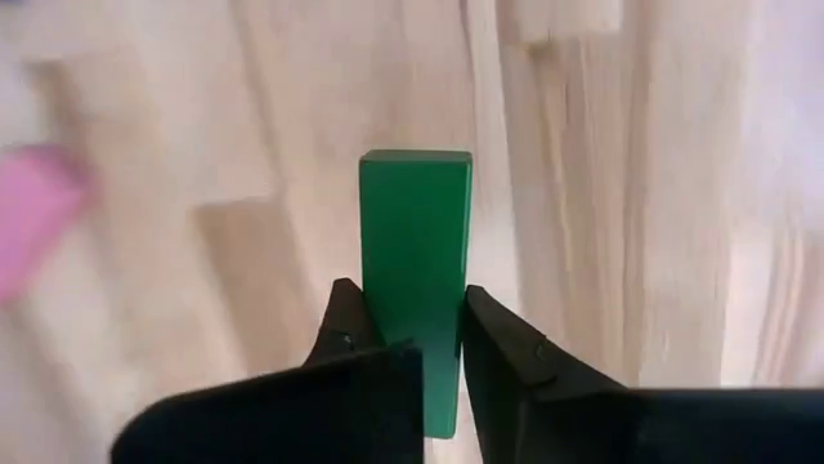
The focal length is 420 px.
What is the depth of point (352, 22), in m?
0.152
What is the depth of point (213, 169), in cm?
16.9
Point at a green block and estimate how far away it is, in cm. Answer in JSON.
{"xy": [416, 181], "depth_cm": 8.4}
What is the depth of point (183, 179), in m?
0.171
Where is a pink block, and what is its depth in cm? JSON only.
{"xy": [44, 184], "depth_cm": 15.9}
